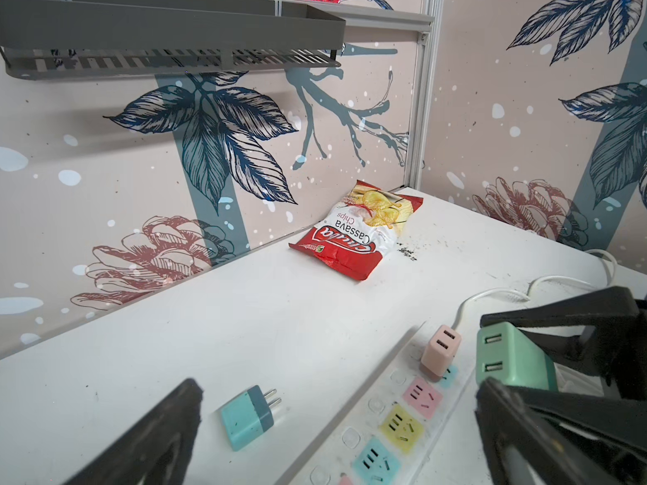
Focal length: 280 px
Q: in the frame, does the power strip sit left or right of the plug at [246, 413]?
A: right
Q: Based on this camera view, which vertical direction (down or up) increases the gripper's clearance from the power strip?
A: up
